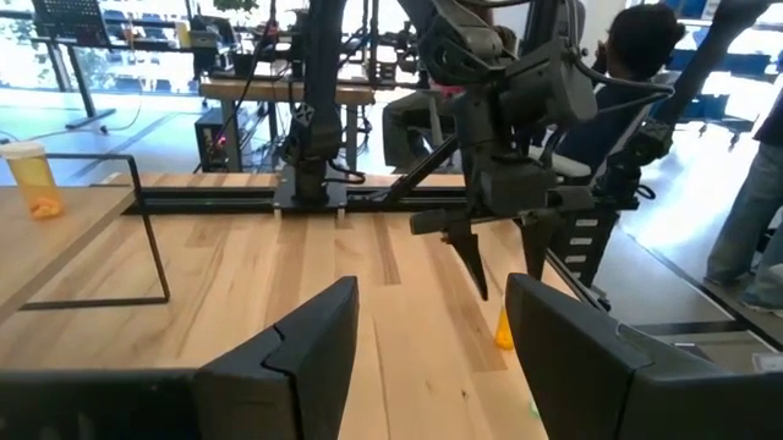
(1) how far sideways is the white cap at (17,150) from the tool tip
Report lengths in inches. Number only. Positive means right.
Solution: -12.0
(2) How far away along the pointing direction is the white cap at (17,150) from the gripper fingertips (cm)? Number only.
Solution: 20.9
